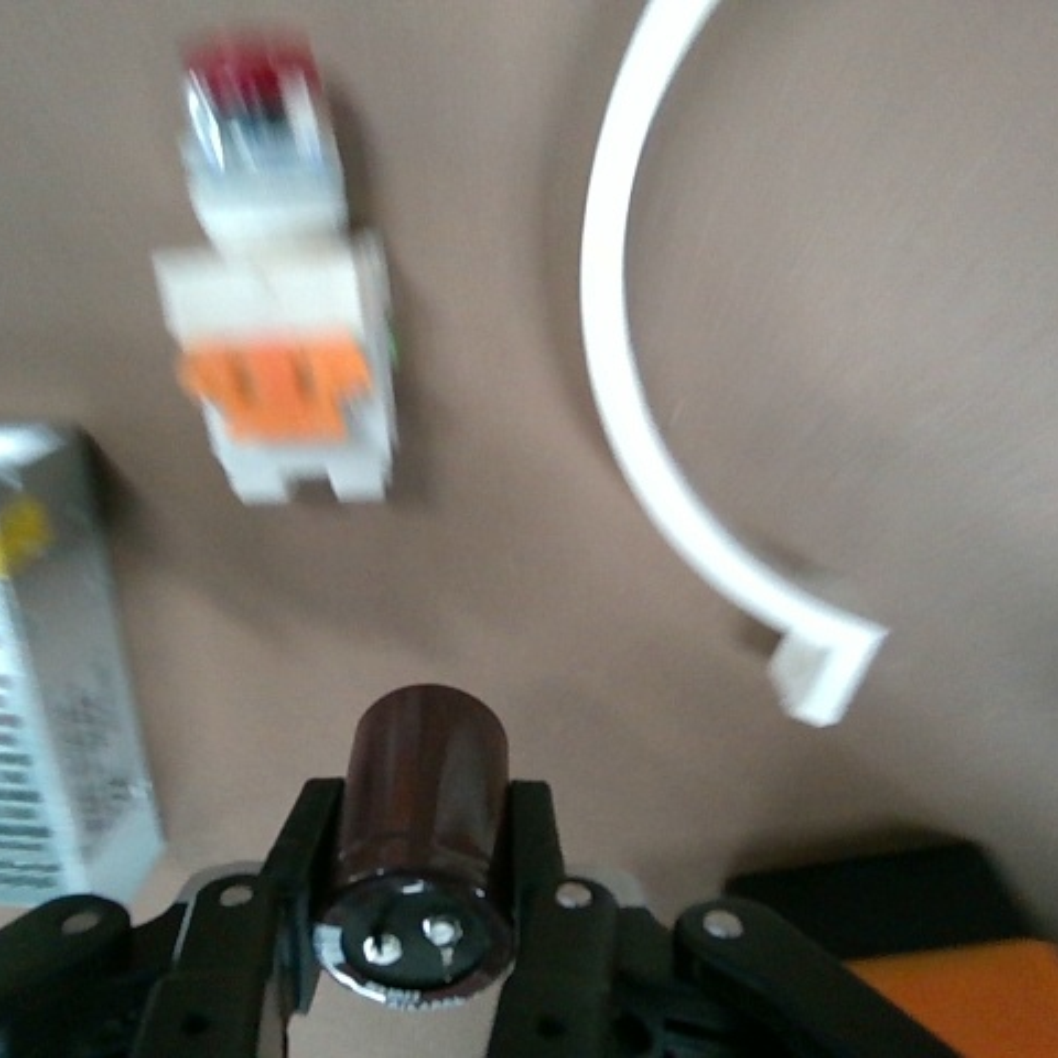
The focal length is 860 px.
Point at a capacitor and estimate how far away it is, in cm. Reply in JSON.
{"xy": [415, 931], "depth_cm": 12.3}
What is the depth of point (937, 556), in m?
0.189
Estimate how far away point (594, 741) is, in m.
0.218
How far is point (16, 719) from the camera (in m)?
0.184
